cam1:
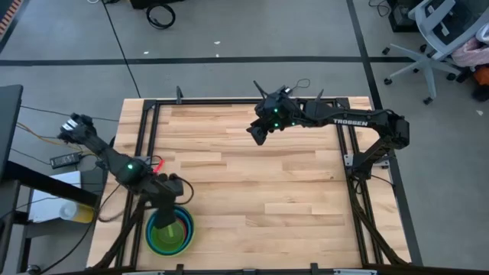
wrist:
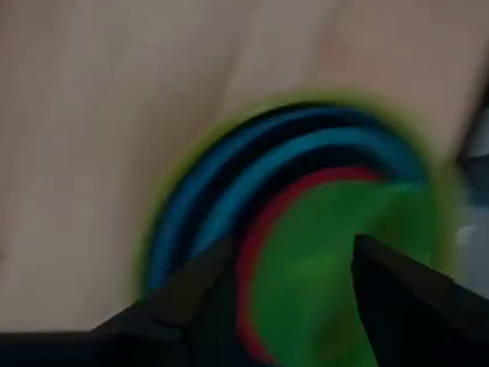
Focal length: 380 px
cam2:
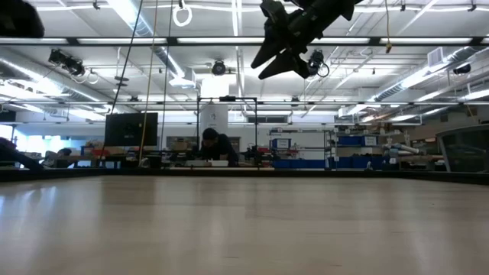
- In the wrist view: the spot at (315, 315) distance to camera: 0.171 meters
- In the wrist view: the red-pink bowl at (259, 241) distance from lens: 0.176 meters
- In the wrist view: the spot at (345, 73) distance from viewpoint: 0.258 meters
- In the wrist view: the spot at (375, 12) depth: 0.255 meters
